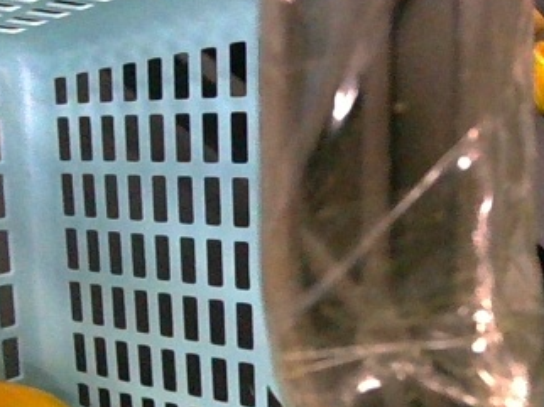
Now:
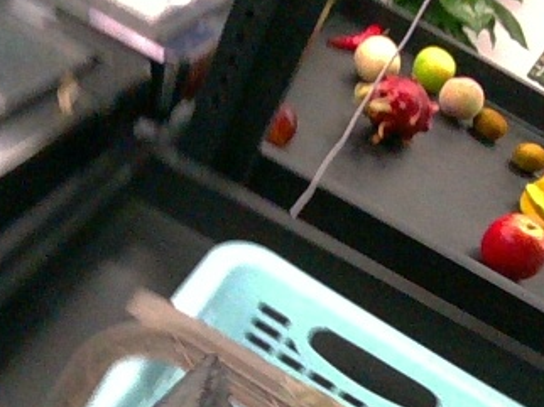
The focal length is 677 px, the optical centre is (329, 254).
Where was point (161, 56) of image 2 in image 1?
out of view
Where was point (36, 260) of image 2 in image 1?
out of view
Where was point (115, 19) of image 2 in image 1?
out of view
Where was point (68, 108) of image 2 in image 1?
out of view
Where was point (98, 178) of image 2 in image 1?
out of view
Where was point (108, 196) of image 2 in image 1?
out of view
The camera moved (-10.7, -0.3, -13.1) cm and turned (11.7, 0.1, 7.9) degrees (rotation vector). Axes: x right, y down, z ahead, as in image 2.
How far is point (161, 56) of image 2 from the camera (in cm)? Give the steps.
In image 1: out of view, so can't triangulate
Estimated depth: about 69.9 cm
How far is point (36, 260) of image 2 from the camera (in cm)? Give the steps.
In image 1: out of view, so can't triangulate
Estimated depth: about 58.7 cm
